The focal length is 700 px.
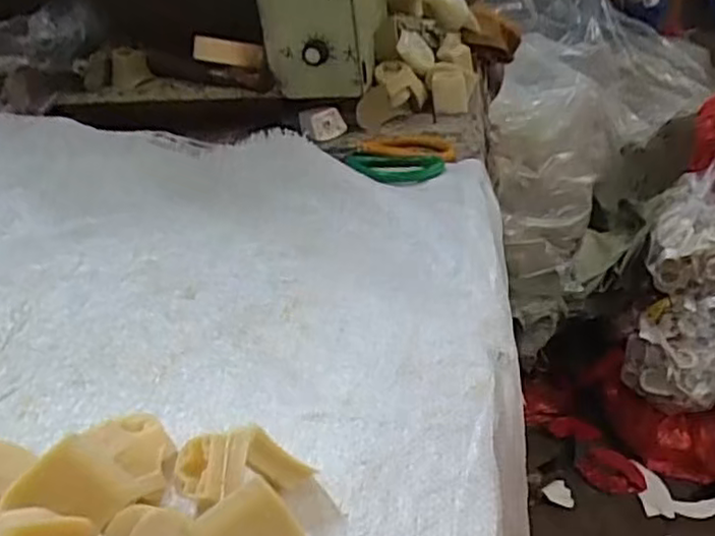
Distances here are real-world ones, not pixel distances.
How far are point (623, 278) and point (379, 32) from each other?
745 mm

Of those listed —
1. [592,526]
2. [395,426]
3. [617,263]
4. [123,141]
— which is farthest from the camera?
[617,263]

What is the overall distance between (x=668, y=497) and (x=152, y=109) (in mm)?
1019

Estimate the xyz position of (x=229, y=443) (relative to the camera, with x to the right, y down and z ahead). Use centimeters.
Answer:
(-6.2, 8.5, 34.3)

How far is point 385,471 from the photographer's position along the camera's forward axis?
0.364 metres

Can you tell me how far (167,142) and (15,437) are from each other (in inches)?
14.70

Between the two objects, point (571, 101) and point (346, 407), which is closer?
point (346, 407)

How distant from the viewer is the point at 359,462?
0.370 metres

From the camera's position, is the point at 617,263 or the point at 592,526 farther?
the point at 617,263

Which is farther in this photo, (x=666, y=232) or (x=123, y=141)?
(x=666, y=232)

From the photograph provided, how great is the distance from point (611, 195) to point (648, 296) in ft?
0.776

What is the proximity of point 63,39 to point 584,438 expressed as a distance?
105.1 centimetres

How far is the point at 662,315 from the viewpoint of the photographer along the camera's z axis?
1187mm

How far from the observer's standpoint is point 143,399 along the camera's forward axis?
17.02 inches

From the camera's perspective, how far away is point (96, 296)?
53.8 centimetres

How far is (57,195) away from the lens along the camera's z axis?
0.683m

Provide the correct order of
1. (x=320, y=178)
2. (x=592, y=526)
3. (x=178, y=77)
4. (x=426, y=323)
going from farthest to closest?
(x=592, y=526)
(x=178, y=77)
(x=320, y=178)
(x=426, y=323)

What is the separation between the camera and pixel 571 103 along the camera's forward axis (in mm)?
1201

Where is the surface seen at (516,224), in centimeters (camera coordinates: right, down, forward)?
(27.0, -7.4, 116.5)

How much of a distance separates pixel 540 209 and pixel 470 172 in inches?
22.81

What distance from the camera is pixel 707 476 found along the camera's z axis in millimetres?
1176

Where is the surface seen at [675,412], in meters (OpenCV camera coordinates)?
(0.563, 0.256, 1.195)

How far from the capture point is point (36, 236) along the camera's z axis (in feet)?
2.069
